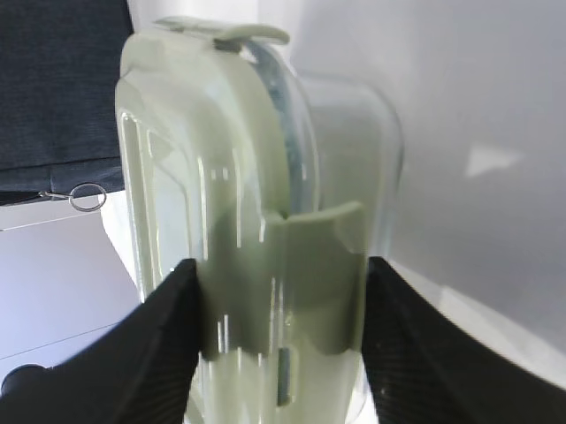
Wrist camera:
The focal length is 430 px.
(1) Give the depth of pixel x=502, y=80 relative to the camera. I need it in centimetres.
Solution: 9.8 cm
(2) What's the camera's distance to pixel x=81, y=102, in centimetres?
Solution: 35.8 cm
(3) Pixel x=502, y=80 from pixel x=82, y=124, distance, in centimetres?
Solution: 34.1 cm
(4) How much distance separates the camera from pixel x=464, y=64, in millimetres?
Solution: 106 mm
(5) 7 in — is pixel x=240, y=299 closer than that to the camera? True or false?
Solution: true
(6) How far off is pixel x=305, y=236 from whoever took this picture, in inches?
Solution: 3.4 in
